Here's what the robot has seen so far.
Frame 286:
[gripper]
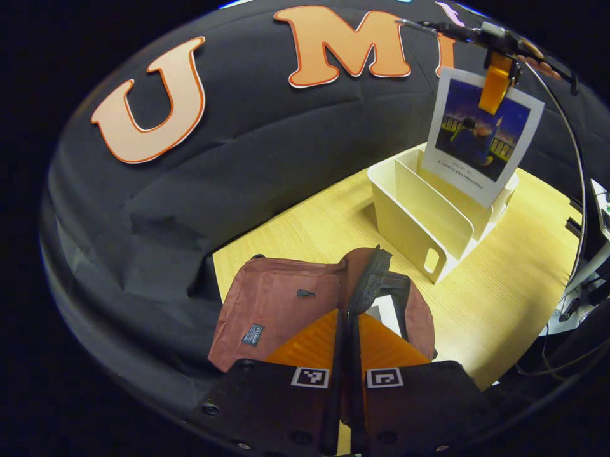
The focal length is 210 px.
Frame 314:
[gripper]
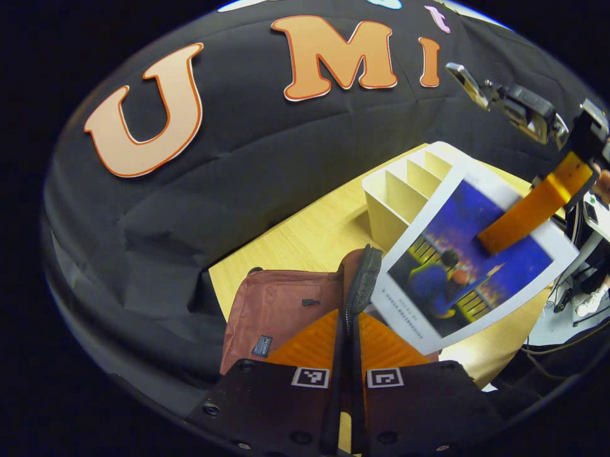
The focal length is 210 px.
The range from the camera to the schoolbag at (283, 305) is three hundred eighty-seven millimetres.
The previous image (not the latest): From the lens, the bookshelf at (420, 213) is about four hundred fifteen millimetres away.
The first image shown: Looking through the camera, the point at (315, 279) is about three hundred ninety-two millimetres away.
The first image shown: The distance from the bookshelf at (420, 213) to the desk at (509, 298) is three hundred twenty-nine millimetres.
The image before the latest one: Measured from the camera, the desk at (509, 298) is two hundred forty-nine millimetres away.
